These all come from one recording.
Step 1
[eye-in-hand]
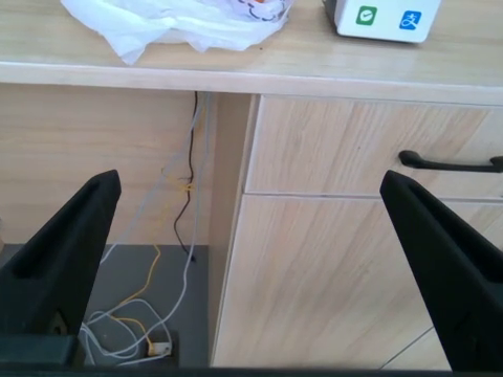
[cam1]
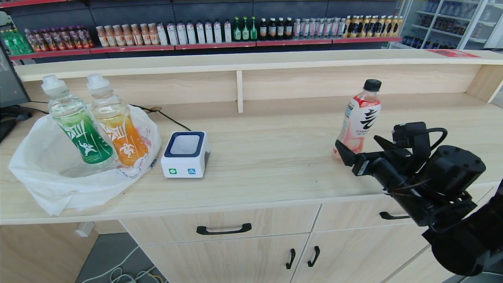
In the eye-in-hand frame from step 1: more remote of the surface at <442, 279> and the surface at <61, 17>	The surface at <61, 17>.
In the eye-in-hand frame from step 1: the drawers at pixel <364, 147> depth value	36.9cm.
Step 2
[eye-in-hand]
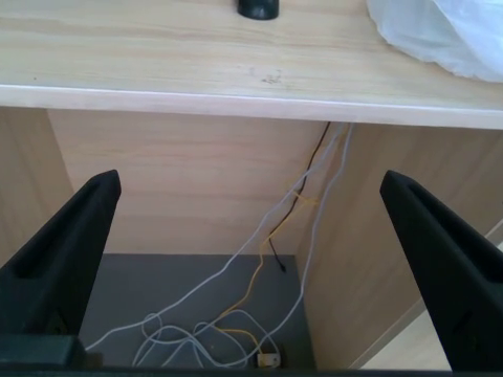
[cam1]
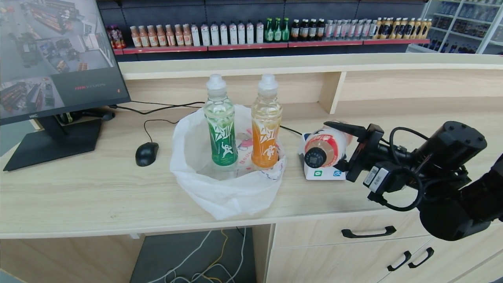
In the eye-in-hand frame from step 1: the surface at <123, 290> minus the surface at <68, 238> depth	102.7cm.
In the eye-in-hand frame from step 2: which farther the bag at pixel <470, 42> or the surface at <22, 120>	The surface at <22, 120>.
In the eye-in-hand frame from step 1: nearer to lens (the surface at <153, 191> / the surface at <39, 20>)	The surface at <39, 20>.
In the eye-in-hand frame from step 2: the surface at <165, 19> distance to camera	36.6cm.
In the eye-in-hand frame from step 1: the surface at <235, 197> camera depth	42.8cm.
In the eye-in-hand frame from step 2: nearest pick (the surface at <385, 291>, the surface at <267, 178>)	The surface at <385, 291>.
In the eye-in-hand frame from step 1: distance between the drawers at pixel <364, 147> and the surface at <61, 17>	33.7cm.
